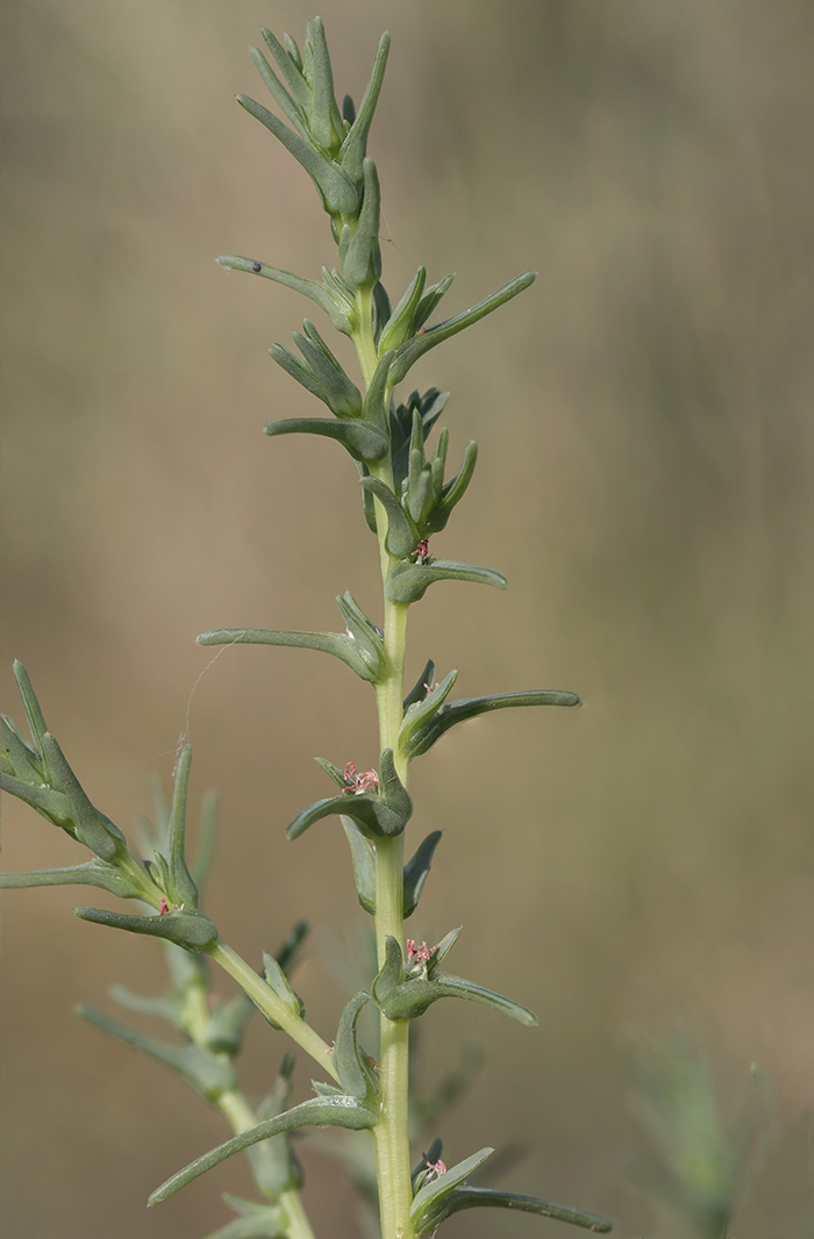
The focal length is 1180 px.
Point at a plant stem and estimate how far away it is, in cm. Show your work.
Pixel: (272, 1005)
Opposite edges: (214, 944), (338, 1078)
Size in pixels = sqrt((338 - 214)^2 + (1078 - 944)^2) = 183 px
Actual size: about 1.2 cm
Depth = focal length * actual size / size in pixels = 1180 * 1.2 / 183 = 7.7 cm
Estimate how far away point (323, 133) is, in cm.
8.3
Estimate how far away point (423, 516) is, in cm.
7.9
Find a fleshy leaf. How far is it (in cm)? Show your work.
Pixel: (277, 1126)
Opposite edges: (148, 1203), (363, 1102)
Size in pixels = sqrt((363 - 148)^2 + (1203 - 1102)^2) = 238 px
Actual size: about 1.5 cm
Depth = focal length * actual size / size in pixels = 1180 * 1.5 / 238 = 7.4 cm
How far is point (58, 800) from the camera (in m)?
0.08
